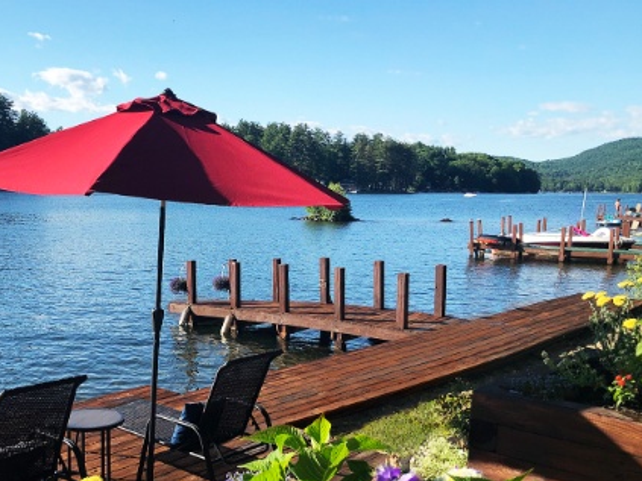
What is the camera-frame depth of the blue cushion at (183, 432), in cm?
487.1
